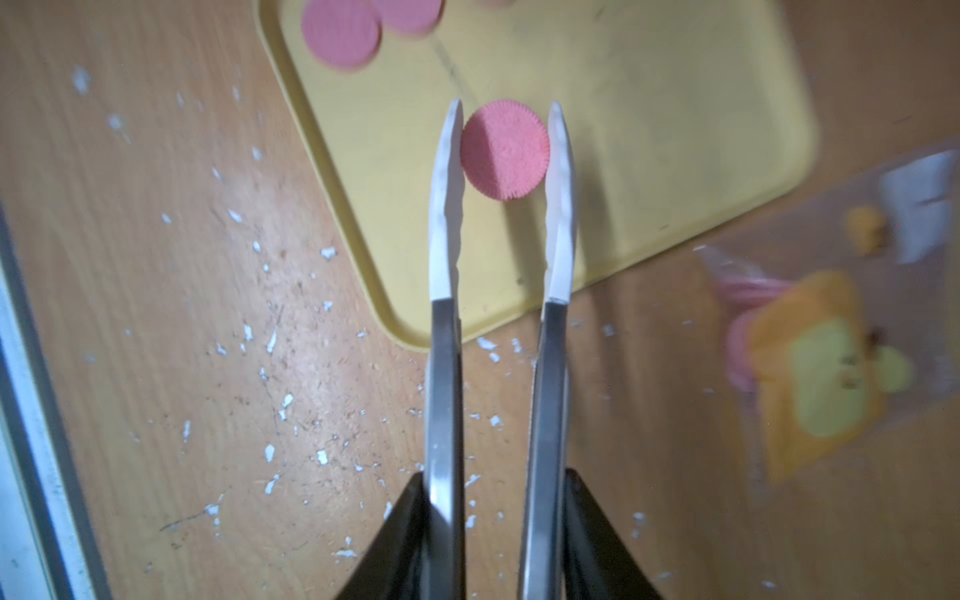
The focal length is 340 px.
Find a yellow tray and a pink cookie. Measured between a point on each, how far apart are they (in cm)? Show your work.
Yellow tray: pixel (675, 80), depth ≈ 22.9 cm
Pink cookie: pixel (504, 142), depth ≈ 13.2 cm
Offset in the image plane ≈ 14.6 cm
Depth offset = 22.9 - 13.2 = 9.7 cm
Distance = √(offset in the image plane² + depth offset²) = √(14.6² + 9.7²) = 17.5 cm
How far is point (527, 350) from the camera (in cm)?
21.6
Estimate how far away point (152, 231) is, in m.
0.189
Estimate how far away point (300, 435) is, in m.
0.198
